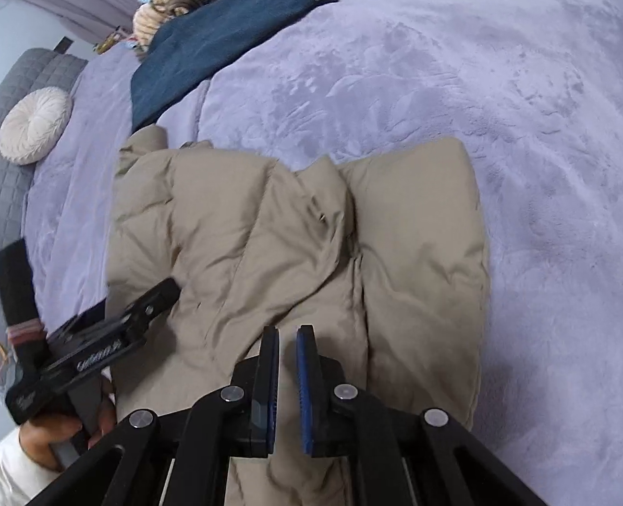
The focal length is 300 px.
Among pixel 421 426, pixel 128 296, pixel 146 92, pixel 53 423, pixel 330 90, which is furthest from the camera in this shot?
pixel 146 92

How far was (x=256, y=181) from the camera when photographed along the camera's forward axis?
0.178 meters

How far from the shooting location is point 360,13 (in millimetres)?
285

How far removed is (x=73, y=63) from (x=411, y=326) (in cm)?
186.8

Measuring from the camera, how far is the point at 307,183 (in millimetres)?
167

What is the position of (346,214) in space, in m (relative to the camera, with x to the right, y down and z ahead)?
(0.019, -0.020, 0.156)

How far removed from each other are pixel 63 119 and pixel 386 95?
120.8 cm

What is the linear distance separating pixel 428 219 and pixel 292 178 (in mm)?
81

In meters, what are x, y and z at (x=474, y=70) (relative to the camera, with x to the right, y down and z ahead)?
(0.151, -0.164, 0.202)

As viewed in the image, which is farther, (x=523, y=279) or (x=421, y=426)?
(x=523, y=279)

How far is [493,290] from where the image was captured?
0.569ft

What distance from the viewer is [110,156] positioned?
479mm

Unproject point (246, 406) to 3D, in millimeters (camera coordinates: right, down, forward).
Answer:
(-18, 43, 74)

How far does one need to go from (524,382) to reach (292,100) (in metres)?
0.341

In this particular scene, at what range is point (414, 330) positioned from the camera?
0.132 m

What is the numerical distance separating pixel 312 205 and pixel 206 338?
3.98 inches

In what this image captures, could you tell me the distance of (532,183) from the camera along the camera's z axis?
16.9 cm

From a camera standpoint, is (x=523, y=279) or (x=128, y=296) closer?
(x=523, y=279)

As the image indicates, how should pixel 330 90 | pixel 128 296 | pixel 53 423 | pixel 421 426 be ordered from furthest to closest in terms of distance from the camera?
1. pixel 330 90
2. pixel 128 296
3. pixel 53 423
4. pixel 421 426

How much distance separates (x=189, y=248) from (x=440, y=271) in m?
0.156

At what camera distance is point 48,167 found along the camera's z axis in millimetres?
749

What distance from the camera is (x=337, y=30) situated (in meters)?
0.293

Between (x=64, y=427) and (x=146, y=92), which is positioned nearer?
(x=64, y=427)
